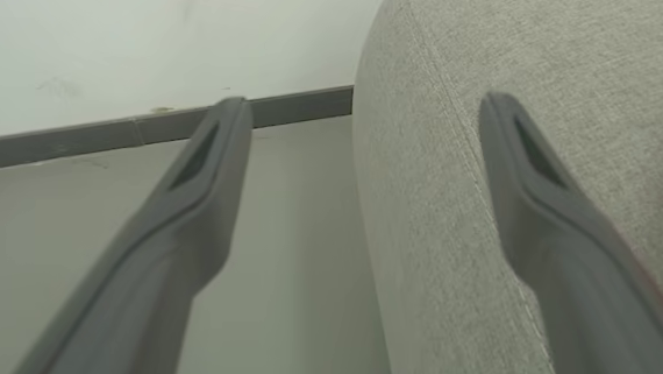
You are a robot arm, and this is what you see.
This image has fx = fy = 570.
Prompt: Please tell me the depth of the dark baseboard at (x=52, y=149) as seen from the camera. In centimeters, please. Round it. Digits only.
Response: 77

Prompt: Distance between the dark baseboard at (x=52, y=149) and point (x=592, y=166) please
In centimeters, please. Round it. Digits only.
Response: 73

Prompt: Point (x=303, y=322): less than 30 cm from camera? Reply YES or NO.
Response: NO

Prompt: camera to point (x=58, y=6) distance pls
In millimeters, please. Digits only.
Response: 628

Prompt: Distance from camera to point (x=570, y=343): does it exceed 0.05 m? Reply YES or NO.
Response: YES

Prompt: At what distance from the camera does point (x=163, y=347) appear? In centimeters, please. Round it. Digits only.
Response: 8

